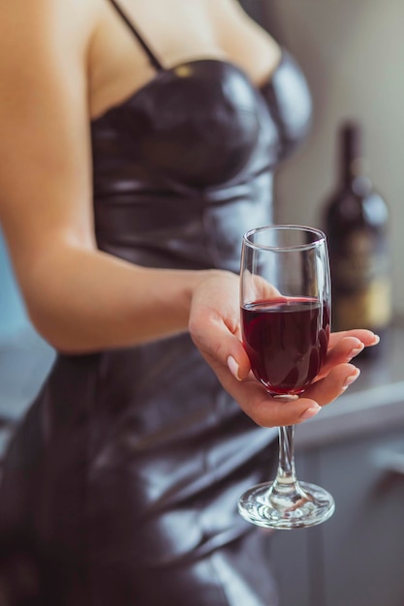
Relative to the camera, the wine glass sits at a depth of 91.4 cm.
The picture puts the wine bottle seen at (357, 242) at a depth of 169.2 cm.
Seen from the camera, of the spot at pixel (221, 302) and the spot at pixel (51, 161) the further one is the spot at pixel (51, 161).
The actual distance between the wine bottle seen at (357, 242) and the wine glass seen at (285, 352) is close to 79.5 cm.
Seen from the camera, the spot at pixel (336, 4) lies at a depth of 188.3 cm.
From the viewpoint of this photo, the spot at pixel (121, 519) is 108.2 cm away.
